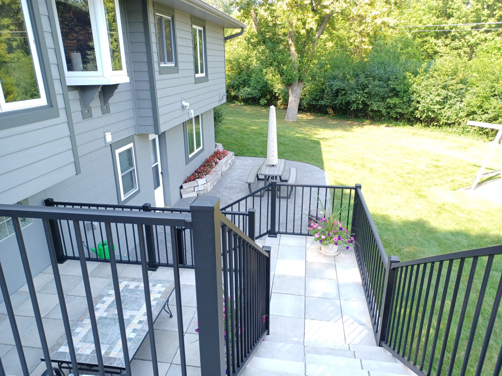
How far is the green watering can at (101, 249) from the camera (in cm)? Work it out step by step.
Edge pixels: (90, 248), (108, 248)
Actual span ≈ 29.0 cm
Span in the image = 108 − 90 = 18 px
Focal length ≈ 360 px
Distance = focal length × actual span / span in the image = 360 × 29.0 / 18 = 580.0 cm
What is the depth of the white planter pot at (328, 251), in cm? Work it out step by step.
Edge pixels: (319, 250), (338, 250)
Actual span ≈ 31.0 cm
Span in the image = 338 − 319 = 19 px
Distance = focal length × actual span / span in the image = 360 × 31.0 / 19 = 587.4 cm
